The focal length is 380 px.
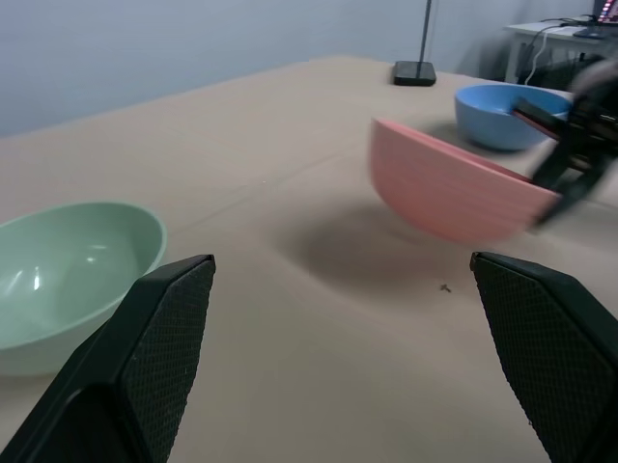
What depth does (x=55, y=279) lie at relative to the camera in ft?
0.921

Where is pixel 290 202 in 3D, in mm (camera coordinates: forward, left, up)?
(385, 19, 32)

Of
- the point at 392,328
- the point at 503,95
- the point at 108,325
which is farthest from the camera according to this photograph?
the point at 503,95

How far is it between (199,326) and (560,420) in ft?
0.243

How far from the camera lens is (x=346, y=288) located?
28.1 cm

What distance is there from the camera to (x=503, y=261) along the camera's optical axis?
0.089m

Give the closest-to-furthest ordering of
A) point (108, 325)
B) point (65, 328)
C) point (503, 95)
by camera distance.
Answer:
1. point (108, 325)
2. point (65, 328)
3. point (503, 95)

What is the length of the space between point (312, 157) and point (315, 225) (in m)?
0.147

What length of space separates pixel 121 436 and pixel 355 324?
0.206 metres

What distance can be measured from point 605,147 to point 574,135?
0.073 ft

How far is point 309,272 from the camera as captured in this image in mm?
297

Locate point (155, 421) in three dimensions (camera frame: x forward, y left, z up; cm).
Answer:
(6.4, 2.6, -3.2)

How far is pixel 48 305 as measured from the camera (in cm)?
26.4

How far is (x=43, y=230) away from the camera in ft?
0.923

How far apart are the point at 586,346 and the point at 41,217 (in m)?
0.329

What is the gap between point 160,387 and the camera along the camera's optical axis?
0.066m

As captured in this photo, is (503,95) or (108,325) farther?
(503,95)

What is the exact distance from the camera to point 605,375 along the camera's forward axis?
58 millimetres

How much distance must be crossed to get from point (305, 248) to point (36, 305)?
0.201 m

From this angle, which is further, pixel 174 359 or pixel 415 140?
pixel 415 140

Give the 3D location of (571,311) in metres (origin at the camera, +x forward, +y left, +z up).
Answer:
(0.067, -0.046, -0.014)

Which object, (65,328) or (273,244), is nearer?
(65,328)

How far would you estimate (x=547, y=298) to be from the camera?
71mm
